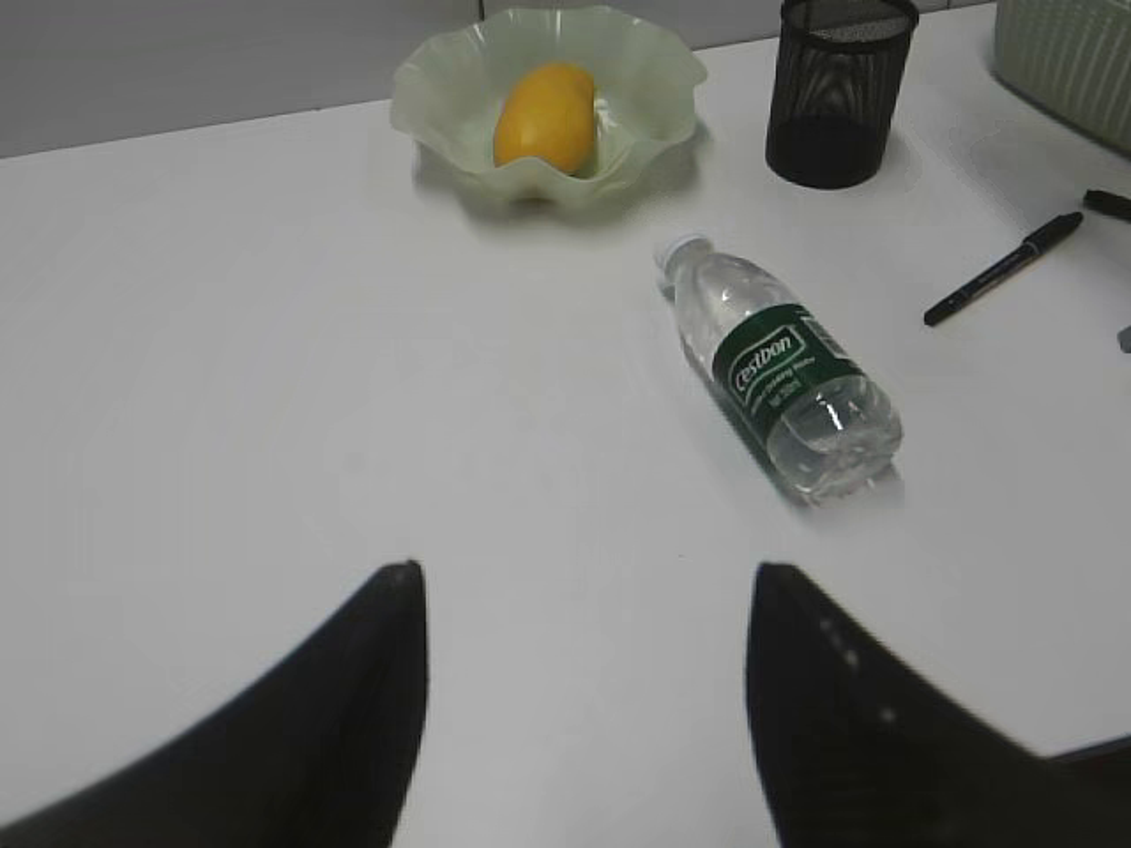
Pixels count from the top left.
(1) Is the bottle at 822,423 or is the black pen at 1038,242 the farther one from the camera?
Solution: Between the bottle at 822,423 and the black pen at 1038,242, the more distant from the lens is the black pen.
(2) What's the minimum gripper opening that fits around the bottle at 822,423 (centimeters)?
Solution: A gripper closing on the bottle at 822,423 needs an opening of about 5.6 centimeters.
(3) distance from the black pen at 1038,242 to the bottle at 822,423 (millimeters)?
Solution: distance from the black pen at 1038,242 to the bottle at 822,423 is roughly 230 millimeters
